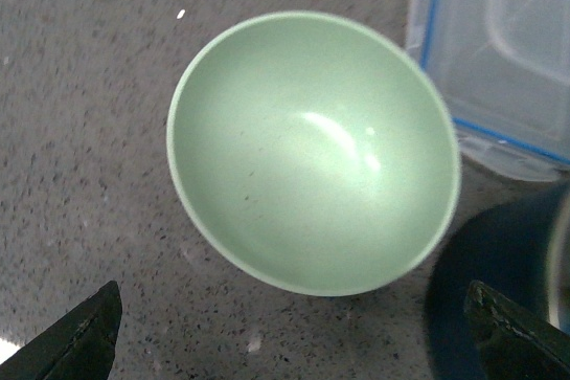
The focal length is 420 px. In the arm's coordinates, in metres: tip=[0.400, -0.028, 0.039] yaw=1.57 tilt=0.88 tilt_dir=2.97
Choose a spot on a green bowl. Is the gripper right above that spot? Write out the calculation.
Green bowl: pixel (314, 152)
Going straight down, the gripper lands at: (219, 319)
Offset right in the image: about 0.047 m
Offset up in the image: about 0.089 m
Image right, in the arm's axes = (cos(yaw), sin(yaw)) = (cos(1.57), sin(1.57)) = (0.001, 1.000)
Image up, in the arm's axes = (-sin(yaw), cos(yaw)) = (-1.000, 0.001)
Move = offset right * image right + offset up * image up = 0.047 * (0.001, 1.000) + 0.089 * (-1.000, 0.001) = (-0.089, 0.047) m
Goal = tip + move = (0.400, -0.028) + (-0.089, 0.047) = (0.311, 0.019) m
Length of the move = sqrt((-0.089)^2 + 0.047^2) = 0.101 m
Lined up (within 0.02 m)? 0.101 >= 0.02, so no
